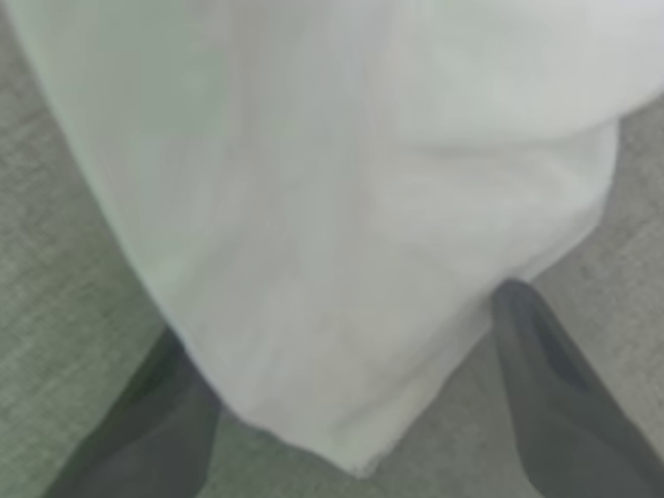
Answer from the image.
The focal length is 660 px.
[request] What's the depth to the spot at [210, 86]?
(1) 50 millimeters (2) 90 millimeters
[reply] (2) 90 millimeters
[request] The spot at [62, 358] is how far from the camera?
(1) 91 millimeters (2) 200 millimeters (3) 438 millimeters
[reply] (1) 91 millimeters
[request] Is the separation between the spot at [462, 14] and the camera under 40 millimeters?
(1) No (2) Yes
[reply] (1) No
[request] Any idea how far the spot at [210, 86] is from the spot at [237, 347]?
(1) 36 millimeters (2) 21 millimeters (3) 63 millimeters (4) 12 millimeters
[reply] (1) 36 millimeters
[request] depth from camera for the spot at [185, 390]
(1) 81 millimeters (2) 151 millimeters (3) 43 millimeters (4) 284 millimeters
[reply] (1) 81 millimeters
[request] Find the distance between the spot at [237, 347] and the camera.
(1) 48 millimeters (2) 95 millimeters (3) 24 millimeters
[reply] (2) 95 millimeters
